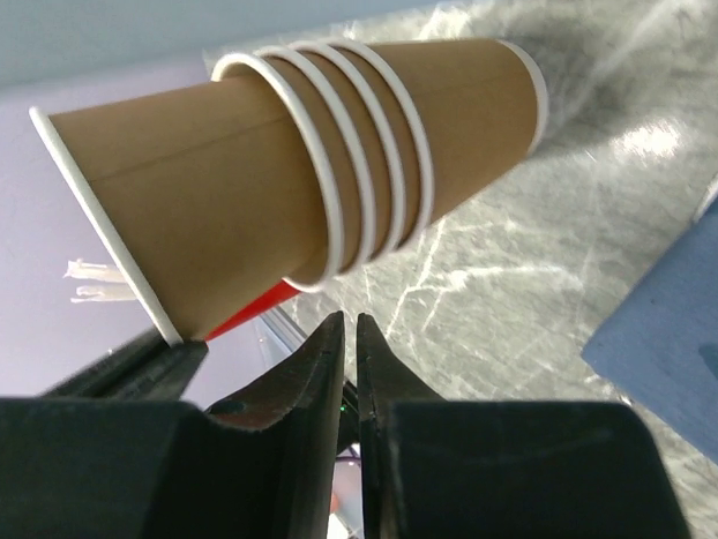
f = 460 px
**Question:** farther from camera: the spot at pixel (458, 129) or the spot at pixel (288, 323)?
**Answer:** the spot at pixel (288, 323)

**Question:** Where along the depth axis is the spot at pixel (662, 381), counting from the camera?
**Answer:** 0.204 m

**Question:** Estimate depth: the spot at pixel (548, 398).
**Answer:** 0.287 m

**Question:** closer one? the spot at pixel (288, 326) / the spot at pixel (352, 404)
**Answer:** the spot at pixel (352, 404)

**Question:** Please verify whether the lens is less than 0.1 m from the spot at pixel (494, 251). True or false?
**Answer:** false

**Question:** What distance separates the spot at pixel (494, 251) from the spot at pixel (352, 404)?
**Answer:** 0.350 m

